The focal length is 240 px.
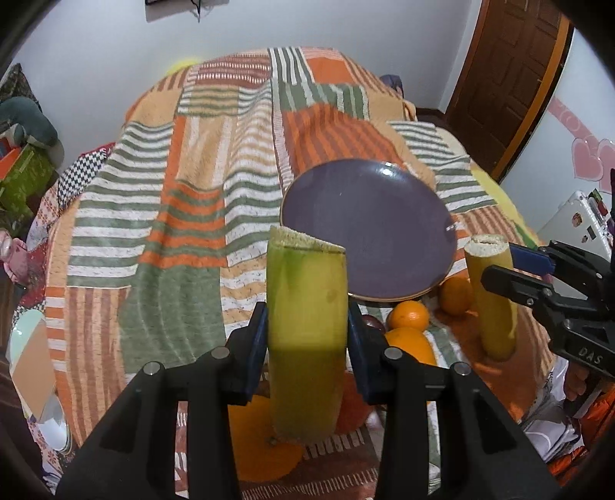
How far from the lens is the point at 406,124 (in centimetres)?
38.6

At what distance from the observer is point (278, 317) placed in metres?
0.094

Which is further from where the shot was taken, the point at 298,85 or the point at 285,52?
the point at 285,52

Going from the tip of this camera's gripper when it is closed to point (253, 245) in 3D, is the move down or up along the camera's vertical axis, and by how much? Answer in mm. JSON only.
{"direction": "up", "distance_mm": 37}

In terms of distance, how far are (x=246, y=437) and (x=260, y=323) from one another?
0.262ft

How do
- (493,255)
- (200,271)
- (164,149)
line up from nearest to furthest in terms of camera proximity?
(493,255) < (200,271) < (164,149)

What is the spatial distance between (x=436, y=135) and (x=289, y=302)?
47.7cm

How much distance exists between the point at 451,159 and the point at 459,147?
0.123m

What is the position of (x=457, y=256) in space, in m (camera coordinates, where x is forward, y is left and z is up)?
(0.231, -0.170, -0.010)

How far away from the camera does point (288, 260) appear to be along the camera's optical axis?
0.308 ft

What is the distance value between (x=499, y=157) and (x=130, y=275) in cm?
221.0

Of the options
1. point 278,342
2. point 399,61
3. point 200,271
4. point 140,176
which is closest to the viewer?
point 278,342

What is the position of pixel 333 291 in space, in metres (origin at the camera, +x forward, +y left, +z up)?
(0.096, -0.010, -0.018)

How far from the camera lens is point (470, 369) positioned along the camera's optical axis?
0.197 ft

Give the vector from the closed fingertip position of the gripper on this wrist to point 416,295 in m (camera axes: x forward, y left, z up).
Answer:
(0.056, -0.094, -0.007)

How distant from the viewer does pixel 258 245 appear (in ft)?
0.717

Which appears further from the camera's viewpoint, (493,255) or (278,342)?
(493,255)

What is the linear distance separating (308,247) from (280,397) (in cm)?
7.4

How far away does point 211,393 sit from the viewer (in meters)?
0.056

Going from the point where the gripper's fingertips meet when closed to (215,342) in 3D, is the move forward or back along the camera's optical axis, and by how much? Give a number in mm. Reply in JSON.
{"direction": "forward", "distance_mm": 36}

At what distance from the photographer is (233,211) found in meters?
0.238

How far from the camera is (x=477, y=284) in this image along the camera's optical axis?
0.429 ft

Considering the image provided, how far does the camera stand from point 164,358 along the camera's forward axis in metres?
0.154

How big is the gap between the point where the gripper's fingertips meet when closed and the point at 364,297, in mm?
72

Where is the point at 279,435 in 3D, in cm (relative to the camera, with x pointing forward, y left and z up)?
(10.2, 1.6, -10.5)

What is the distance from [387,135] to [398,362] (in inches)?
14.69

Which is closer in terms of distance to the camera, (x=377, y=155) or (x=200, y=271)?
(x=200, y=271)
